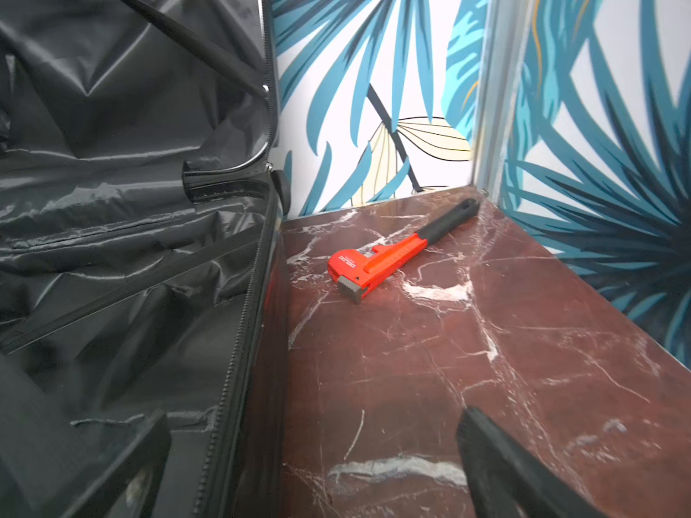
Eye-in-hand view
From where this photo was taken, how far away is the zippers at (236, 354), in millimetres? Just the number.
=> 129
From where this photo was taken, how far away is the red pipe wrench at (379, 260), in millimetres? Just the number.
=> 327
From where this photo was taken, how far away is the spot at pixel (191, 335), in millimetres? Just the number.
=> 268
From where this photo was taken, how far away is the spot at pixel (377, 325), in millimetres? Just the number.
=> 280
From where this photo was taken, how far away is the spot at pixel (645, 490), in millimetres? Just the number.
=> 180
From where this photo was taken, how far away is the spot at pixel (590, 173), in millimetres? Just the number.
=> 329
